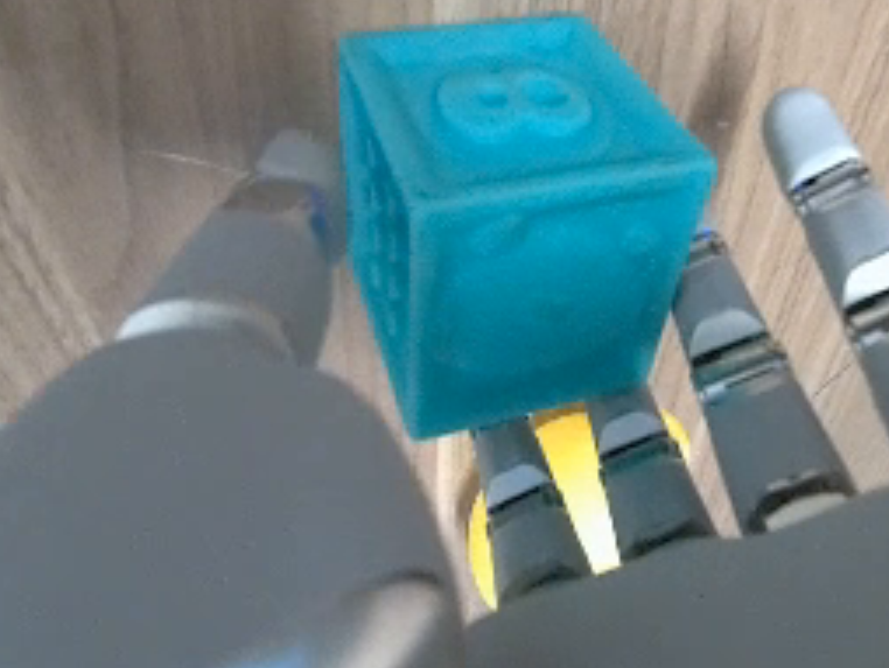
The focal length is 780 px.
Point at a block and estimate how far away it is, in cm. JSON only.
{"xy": [519, 215], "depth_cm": 12.7}
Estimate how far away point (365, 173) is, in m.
0.143
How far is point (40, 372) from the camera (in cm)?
17.7
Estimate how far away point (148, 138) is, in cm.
15.1
